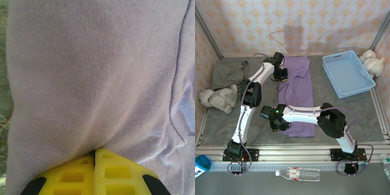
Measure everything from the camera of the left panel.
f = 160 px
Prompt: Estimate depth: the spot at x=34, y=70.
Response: It's 2.5in away.

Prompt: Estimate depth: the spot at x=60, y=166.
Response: It's 2.8in away.

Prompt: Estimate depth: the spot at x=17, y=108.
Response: It's 2.7in away.

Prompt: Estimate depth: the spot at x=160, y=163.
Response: It's 4.8in away.

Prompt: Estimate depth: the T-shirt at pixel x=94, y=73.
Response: It's 2.7in away.

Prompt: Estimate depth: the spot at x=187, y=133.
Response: It's 5.1in away.

